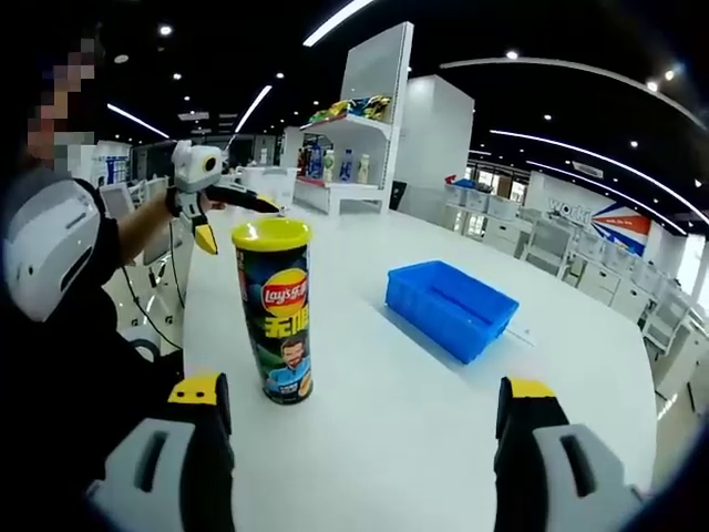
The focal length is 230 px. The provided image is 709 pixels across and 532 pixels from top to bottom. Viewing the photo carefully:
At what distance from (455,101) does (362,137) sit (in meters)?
2.541

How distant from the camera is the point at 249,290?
0.176 metres

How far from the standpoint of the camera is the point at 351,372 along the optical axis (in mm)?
307

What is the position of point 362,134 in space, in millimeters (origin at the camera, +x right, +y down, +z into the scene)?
(-25, -804, 1263)

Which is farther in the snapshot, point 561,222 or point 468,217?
point 468,217

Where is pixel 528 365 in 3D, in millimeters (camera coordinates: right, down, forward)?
(301, 183, 328)

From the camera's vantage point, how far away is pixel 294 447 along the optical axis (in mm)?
188

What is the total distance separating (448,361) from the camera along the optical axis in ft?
1.122

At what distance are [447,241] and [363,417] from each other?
35.42 inches

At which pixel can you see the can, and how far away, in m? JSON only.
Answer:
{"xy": [275, 316], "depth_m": 0.187}

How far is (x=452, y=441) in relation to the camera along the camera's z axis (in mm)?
209

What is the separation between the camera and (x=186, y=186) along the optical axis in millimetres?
269

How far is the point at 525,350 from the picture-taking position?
36.5cm

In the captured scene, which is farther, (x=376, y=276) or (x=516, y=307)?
(x=376, y=276)

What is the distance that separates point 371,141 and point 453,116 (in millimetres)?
2410

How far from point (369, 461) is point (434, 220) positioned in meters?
3.046

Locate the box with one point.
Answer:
(449, 305)

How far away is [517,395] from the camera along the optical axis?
70mm

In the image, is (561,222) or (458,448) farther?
(561,222)
